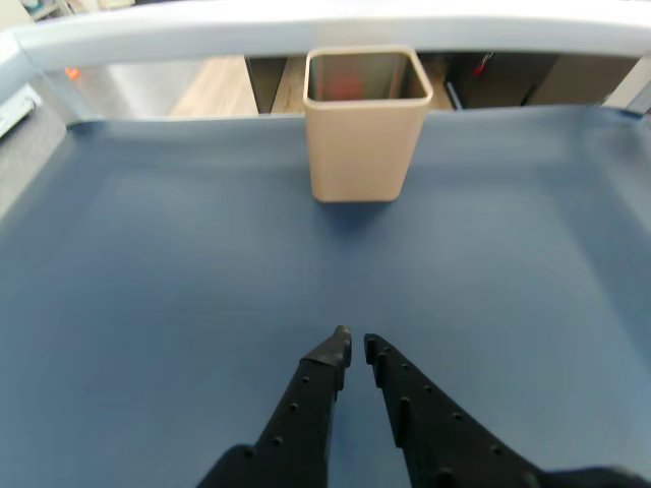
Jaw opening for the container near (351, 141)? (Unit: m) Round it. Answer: I'd estimate 0.08m.
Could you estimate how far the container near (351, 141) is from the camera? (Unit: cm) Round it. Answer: The depth is 17cm.
